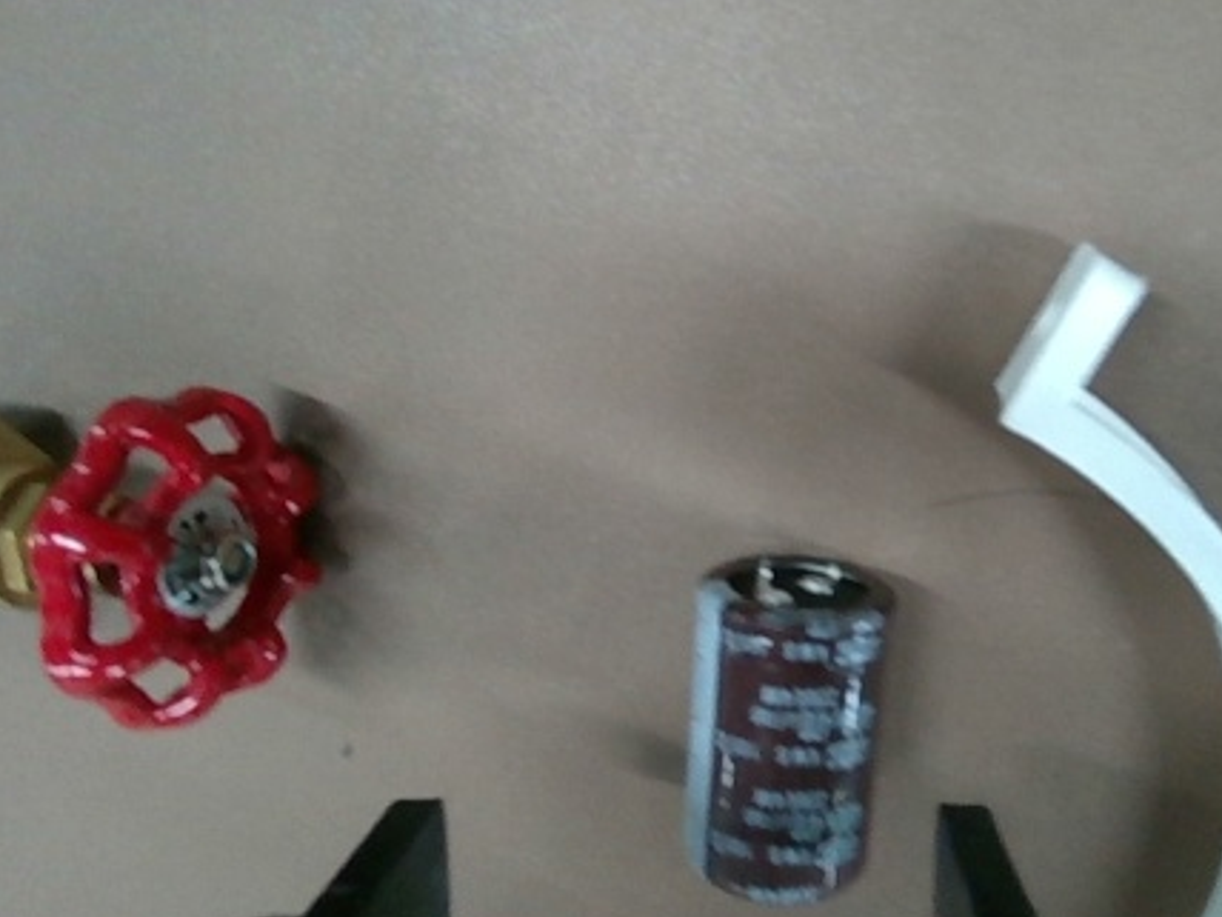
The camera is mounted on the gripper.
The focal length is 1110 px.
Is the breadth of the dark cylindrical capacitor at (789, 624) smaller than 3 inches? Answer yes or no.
yes
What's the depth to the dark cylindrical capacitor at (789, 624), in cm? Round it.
16 centimetres
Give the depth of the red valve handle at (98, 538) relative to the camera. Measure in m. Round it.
0.14 metres
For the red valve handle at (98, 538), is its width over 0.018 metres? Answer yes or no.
yes
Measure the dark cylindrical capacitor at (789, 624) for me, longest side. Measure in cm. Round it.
5 centimetres
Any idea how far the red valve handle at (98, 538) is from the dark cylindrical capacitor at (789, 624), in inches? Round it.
4 inches
